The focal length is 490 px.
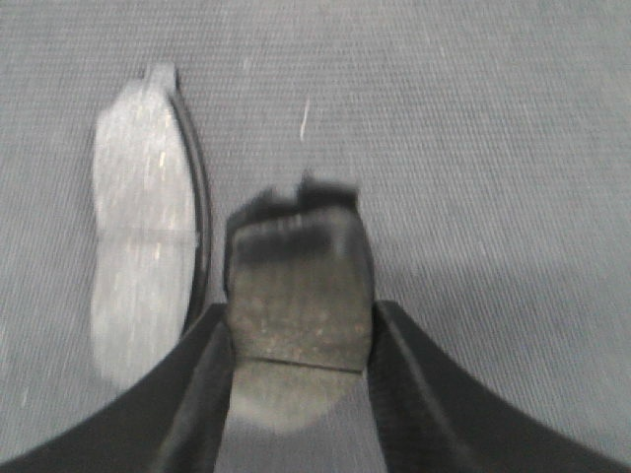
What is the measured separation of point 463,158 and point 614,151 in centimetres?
5.2

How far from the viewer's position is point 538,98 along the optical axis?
0.171m

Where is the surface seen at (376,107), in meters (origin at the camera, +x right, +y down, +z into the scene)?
(0.026, -0.038, 0.174)

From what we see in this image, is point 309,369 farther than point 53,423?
No

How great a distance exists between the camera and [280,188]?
0.176m

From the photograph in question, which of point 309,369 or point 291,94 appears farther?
point 291,94

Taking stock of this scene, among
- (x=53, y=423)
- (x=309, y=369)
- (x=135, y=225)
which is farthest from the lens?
(x=53, y=423)

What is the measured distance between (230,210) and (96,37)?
0.253 ft

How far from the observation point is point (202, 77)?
176mm

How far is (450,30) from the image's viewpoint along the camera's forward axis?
0.171 m

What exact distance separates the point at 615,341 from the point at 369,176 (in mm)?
107

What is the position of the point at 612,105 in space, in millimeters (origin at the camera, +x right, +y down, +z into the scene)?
(107, -38, 171)

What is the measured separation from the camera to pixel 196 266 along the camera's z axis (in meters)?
0.170

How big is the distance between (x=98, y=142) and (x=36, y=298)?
66 mm

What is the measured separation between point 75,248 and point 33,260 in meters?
0.017

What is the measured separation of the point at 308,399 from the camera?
0.125m

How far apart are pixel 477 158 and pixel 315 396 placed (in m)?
0.101

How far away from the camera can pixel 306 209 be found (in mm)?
103

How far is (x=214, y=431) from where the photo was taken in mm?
95

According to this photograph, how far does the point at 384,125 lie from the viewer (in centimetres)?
17.4

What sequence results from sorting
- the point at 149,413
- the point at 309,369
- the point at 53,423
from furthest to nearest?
1. the point at 53,423
2. the point at 309,369
3. the point at 149,413

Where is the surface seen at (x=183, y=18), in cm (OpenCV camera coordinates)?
(-4.2, -7.0, 17.4)

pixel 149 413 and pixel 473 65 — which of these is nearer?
pixel 149 413
